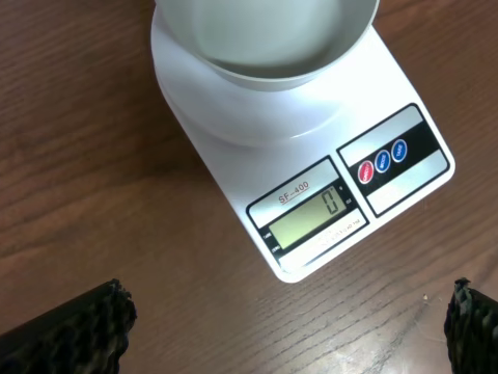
- jaw tips to the white digital scale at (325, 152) forward along the tool axis (cm): 14.5
- Euclidean distance to the blue TARE button at (383, 159) from fingertips (cm): 16.3
- the white digital scale left or right of hand: right
